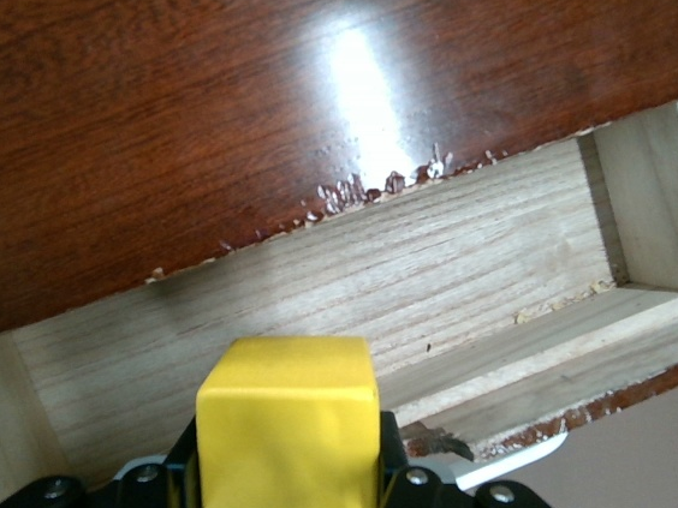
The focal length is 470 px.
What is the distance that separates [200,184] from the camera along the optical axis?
0.447 ft

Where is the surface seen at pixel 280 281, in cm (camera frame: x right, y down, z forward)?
(-2.9, 1.4, 22.7)

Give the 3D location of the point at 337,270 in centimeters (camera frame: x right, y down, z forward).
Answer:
(-0.1, 0.8, 23.0)

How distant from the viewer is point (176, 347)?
0.221 meters

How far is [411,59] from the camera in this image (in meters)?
0.143

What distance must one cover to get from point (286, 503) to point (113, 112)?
121 mm

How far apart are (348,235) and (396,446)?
11.9 cm

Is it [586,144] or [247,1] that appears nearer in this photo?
[247,1]

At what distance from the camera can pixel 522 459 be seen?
0.215 metres

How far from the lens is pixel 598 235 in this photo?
24.8 centimetres

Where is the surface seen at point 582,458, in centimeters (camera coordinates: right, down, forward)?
(20.2, 17.0, 38.3)

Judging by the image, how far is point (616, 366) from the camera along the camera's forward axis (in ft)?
0.627

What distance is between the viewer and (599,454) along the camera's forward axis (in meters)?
0.385

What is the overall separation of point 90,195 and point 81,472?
15.8 centimetres

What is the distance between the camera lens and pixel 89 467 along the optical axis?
217 mm

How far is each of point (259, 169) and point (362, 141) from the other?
0.032m

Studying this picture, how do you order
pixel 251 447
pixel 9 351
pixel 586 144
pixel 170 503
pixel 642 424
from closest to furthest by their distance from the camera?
pixel 170 503, pixel 251 447, pixel 9 351, pixel 586 144, pixel 642 424

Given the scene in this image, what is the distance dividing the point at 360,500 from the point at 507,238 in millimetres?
161

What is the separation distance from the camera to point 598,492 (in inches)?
15.24

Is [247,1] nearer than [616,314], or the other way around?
[247,1]

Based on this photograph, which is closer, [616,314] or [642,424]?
[616,314]

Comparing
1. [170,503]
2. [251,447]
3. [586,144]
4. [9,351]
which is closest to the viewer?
[170,503]

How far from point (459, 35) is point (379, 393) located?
0.154 metres
